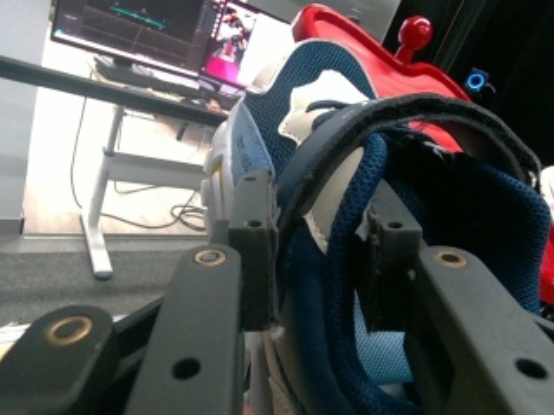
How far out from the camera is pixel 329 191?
96 millimetres

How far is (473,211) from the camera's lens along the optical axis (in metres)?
0.123

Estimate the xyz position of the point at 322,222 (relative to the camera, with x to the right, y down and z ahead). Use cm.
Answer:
(1.2, 0.4, 9.5)

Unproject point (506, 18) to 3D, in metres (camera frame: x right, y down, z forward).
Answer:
(0.854, -0.705, 1.366)

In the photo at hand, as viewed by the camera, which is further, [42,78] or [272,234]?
[42,78]

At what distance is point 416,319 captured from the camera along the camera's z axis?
76 mm

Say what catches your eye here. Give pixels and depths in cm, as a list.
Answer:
- collar [352,182]: 9.3 cm

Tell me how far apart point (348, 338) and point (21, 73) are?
97.5 cm

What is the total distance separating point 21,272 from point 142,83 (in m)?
0.819

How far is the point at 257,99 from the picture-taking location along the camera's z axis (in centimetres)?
16.5

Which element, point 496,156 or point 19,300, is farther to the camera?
point 19,300

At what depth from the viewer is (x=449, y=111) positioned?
104 millimetres

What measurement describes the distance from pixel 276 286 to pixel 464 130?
0.076 m

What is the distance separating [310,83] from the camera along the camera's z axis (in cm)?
17.2

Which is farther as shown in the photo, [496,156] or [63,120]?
[63,120]

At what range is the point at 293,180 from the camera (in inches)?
3.90

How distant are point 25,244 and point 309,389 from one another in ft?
5.688

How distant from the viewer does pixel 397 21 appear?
1.496m
